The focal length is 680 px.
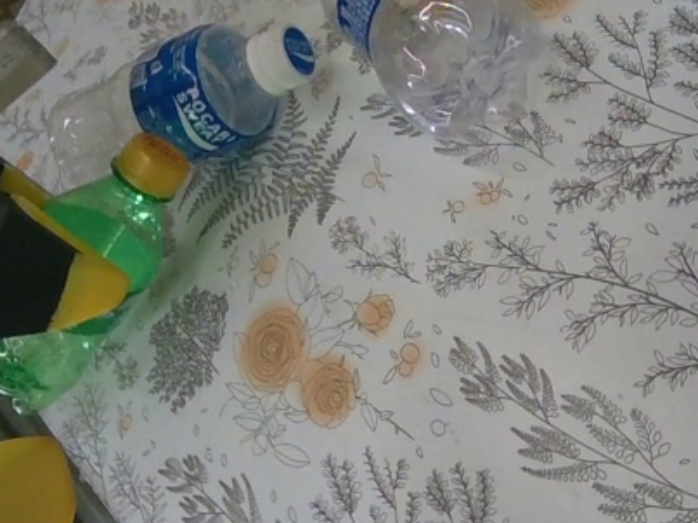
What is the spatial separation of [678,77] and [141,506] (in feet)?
1.008

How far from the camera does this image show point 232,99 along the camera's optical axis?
333 millimetres

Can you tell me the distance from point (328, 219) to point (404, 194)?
0.141ft

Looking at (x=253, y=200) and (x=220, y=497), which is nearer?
(x=220, y=497)

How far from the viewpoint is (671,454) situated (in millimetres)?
209

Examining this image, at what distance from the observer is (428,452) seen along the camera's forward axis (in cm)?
25.9

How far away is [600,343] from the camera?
0.761 feet

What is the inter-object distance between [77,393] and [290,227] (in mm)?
165

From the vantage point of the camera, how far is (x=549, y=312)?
0.807 ft

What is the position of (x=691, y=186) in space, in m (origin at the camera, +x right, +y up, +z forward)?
(0.121, 0.026, 0.228)

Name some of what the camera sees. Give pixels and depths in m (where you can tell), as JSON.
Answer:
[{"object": "crushed clear bottle", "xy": [421, 9]}, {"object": "small blue bottle", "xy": [196, 87], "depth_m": 0.326}]

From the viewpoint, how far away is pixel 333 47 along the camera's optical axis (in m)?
0.364

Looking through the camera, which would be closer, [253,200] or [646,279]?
[646,279]

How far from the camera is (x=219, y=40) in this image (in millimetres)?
333

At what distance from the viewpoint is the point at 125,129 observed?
0.354 meters

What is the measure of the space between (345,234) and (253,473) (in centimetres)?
11.2

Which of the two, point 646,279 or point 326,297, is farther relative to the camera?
point 326,297

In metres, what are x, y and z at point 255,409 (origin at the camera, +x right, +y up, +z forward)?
(-0.042, -0.067, 0.316)
